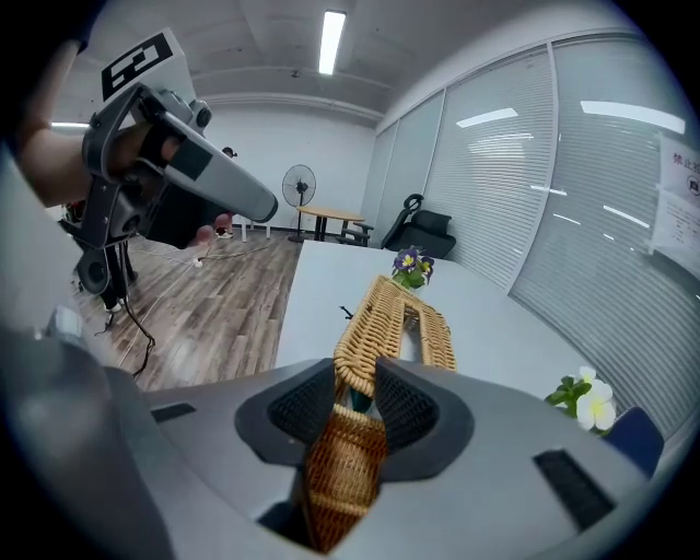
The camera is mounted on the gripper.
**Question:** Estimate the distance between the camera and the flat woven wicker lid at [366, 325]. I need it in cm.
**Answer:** 14.2cm

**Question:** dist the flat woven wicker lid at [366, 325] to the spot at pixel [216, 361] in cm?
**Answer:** 109.9cm

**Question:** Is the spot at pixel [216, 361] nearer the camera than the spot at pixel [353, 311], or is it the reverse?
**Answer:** The spot at pixel [353, 311]

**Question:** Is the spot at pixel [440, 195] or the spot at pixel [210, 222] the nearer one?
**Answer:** The spot at pixel [210, 222]

